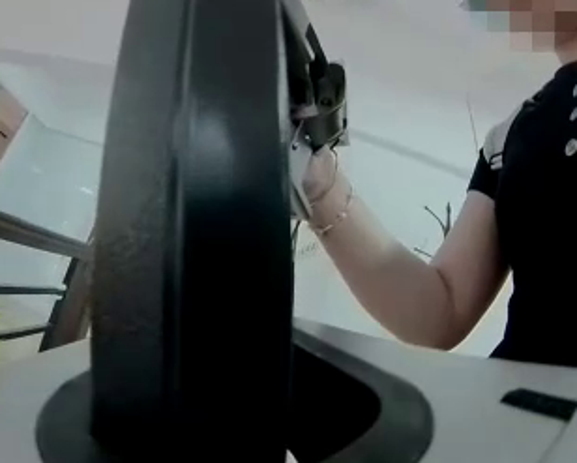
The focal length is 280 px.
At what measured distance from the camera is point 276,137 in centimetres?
6.2

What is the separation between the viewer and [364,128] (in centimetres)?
188.4

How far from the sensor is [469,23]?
205.1 cm

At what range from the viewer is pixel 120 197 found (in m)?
0.055

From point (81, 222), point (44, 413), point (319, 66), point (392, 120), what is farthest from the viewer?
point (81, 222)

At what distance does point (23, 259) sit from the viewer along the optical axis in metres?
2.318

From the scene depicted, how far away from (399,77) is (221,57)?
7.895 feet

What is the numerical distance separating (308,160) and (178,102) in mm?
175

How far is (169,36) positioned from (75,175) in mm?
4091

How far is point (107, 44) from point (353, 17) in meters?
2.000

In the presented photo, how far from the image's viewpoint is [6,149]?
2.477 metres

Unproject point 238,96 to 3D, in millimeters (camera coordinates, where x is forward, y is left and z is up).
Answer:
(58, 11, 30)

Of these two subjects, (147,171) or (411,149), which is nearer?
(147,171)

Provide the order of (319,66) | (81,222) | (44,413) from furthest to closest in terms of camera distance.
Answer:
(81,222), (319,66), (44,413)

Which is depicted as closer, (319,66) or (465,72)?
(319,66)

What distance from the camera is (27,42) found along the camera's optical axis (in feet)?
4.353

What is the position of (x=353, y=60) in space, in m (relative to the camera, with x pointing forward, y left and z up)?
(1.927, -0.540, 1.266)

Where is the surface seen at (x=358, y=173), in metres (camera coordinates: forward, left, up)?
(1.904, -0.482, 0.382)

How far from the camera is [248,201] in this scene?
60 millimetres

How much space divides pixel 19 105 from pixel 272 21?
14.470 ft

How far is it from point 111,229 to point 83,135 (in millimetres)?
4371

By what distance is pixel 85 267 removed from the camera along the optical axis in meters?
1.166

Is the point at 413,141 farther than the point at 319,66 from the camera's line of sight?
Yes
